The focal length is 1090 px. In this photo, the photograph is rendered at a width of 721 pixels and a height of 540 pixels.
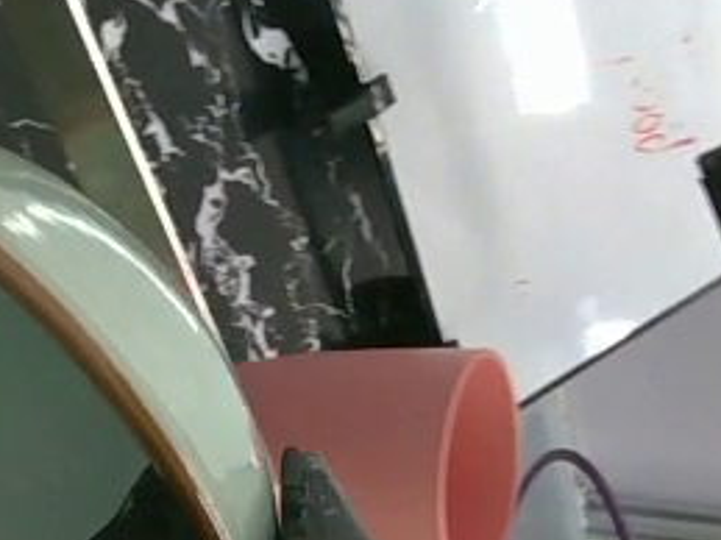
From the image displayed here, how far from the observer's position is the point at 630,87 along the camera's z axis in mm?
527

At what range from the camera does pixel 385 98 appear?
449 mm

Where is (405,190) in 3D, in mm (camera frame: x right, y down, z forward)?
(19, -35, 488)

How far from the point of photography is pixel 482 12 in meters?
0.469

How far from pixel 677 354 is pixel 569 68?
13.57 inches

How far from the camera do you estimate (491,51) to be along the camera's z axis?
480 mm

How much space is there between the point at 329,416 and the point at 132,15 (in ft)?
0.473

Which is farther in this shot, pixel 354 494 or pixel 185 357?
pixel 354 494

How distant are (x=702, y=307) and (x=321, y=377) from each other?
18.61 inches

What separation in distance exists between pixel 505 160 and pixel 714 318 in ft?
1.032

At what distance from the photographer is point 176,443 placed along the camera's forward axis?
9.9 cm

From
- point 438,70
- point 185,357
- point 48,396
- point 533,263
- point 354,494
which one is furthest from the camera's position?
point 533,263

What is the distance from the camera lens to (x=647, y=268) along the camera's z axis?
588mm

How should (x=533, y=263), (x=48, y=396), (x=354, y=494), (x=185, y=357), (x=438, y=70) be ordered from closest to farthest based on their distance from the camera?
1. (x=185, y=357)
2. (x=48, y=396)
3. (x=354, y=494)
4. (x=438, y=70)
5. (x=533, y=263)

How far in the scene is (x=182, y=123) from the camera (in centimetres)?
37.9

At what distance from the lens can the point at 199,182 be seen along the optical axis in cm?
38.8

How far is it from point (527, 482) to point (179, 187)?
1.490 ft

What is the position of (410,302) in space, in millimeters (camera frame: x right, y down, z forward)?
(23, 16, 534)

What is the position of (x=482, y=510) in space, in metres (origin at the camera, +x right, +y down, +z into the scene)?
(0.042, 0.084, 0.377)

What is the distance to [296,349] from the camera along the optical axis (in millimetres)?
457

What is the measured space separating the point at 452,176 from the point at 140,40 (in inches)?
7.25

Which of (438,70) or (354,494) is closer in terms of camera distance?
(354,494)
